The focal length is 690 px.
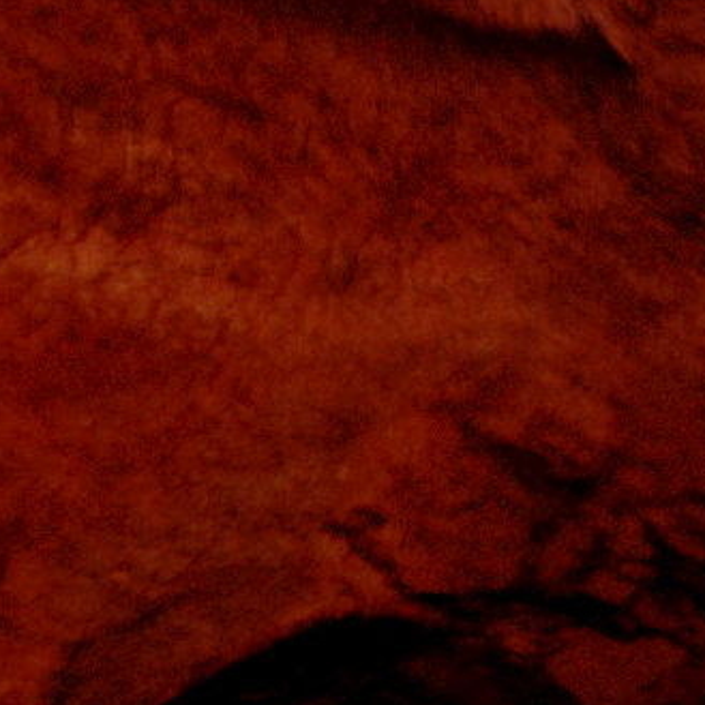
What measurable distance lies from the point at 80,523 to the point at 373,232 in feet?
3.74

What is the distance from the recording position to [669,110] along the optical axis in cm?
300

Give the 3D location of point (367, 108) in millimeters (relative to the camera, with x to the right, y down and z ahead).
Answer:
(45, -672, 1884)

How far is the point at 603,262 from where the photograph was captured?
8.51 feet

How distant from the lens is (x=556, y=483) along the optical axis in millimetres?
2685

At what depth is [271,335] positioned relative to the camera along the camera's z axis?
1854mm

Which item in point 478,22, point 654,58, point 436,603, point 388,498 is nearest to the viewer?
point 478,22

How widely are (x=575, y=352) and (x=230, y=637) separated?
159 centimetres

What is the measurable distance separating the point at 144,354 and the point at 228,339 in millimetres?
215

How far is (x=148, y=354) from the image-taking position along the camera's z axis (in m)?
1.68

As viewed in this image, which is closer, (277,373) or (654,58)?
(277,373)

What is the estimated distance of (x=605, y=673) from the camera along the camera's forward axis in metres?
3.35

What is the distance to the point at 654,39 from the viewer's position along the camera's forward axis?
302cm

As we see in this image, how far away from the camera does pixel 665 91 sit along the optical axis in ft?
9.93

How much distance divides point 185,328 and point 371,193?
2.18 ft

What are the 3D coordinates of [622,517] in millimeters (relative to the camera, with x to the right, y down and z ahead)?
(1159, 704, 2887)

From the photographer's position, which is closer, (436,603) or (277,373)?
(277,373)

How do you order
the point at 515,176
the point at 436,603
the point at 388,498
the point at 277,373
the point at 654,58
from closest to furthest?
the point at 277,373, the point at 515,176, the point at 388,498, the point at 436,603, the point at 654,58

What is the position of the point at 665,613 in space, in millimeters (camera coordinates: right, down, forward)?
(1499, 1246, 3215)

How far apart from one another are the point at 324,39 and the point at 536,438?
1.58m

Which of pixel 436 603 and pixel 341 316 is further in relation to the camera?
pixel 436 603

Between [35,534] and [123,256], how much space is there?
801 millimetres

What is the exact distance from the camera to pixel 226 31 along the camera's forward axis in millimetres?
1584
